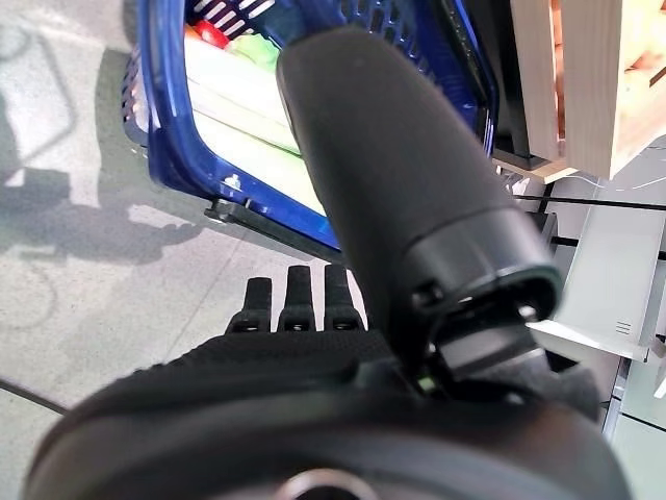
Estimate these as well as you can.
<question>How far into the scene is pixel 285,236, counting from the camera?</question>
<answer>25.3 centimetres</answer>
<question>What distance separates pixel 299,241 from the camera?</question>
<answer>26.5 centimetres</answer>
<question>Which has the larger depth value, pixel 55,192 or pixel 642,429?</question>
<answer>Pixel 642,429</answer>
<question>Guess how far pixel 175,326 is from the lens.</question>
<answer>51.9 centimetres</answer>
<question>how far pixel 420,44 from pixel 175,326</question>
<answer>54.7 centimetres</answer>
